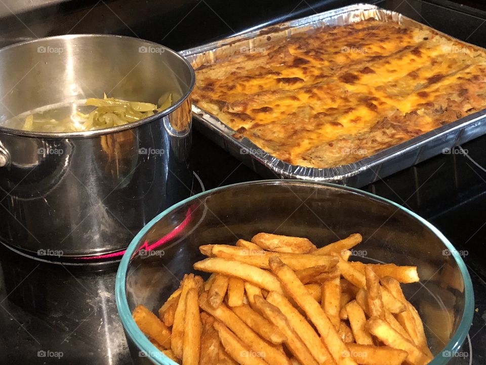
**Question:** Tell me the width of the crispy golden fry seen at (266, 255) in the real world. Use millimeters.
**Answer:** 11 millimeters

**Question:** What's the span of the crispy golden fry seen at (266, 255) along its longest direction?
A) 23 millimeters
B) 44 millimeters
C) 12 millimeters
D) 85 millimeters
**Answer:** D)

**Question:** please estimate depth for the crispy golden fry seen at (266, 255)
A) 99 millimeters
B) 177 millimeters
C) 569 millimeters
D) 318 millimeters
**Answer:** C)

